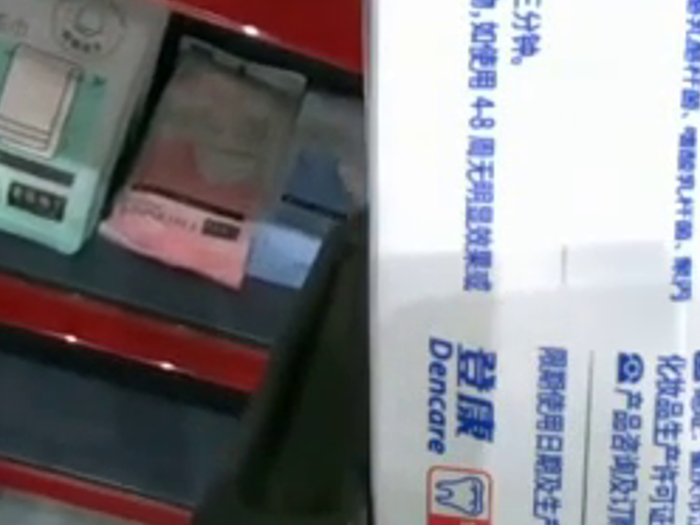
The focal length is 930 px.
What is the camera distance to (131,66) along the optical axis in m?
0.734

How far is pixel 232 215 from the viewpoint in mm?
770

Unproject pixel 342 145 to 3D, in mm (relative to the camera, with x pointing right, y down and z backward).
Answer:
(-6, -101, -812)

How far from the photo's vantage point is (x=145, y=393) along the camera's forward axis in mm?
1098

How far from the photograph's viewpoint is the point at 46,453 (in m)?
1.056

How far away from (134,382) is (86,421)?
0.067 metres

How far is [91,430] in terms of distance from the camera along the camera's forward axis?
1072mm

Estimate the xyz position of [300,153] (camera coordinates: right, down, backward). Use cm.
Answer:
(-4.2, -9.2, -80.2)

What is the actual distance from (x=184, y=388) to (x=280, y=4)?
2.535 ft

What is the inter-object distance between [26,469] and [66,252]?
1.311 feet

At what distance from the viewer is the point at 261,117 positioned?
81.3 cm

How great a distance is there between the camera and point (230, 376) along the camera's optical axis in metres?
0.781

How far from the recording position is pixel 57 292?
0.756 meters

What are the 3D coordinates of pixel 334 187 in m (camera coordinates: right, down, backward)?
(-0.013, -0.063, -0.792)

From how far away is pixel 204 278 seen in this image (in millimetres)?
774
